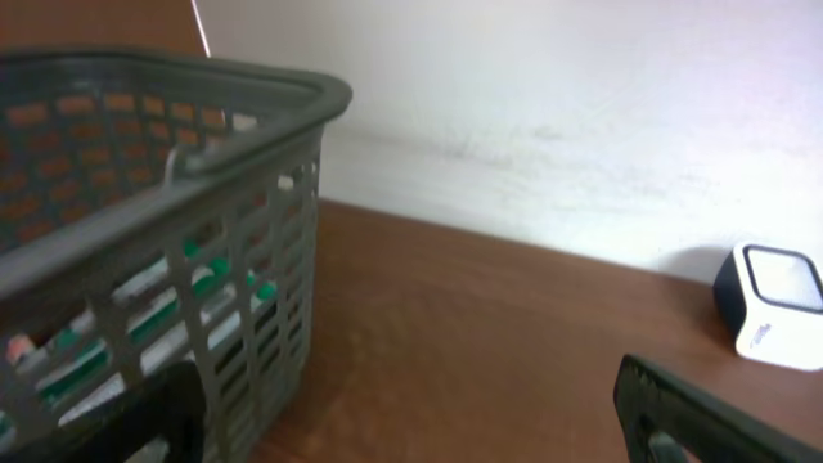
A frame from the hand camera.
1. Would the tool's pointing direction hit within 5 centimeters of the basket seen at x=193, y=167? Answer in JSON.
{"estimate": false}
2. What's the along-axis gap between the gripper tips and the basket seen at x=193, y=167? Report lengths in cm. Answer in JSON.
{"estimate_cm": 10.2}
